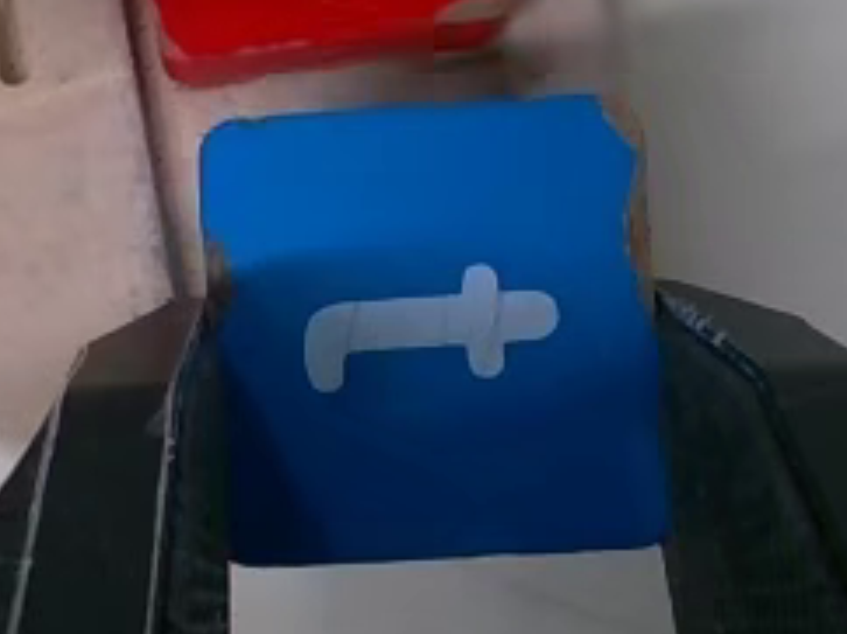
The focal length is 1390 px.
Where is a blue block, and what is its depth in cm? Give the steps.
Pixel: (435, 320)
Edges: (415, 110), (451, 553)
Span in the image = sqrt((451 - 415)**2 + (553 - 110)**2) = 444 px
Real span ~ 3.1 cm
Distance from the camera = focal length * real span / span in the image = 1390 * 3.1 / 444 = 9.7 cm
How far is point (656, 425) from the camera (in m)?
0.092
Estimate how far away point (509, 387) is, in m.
0.093
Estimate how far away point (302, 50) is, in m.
0.131
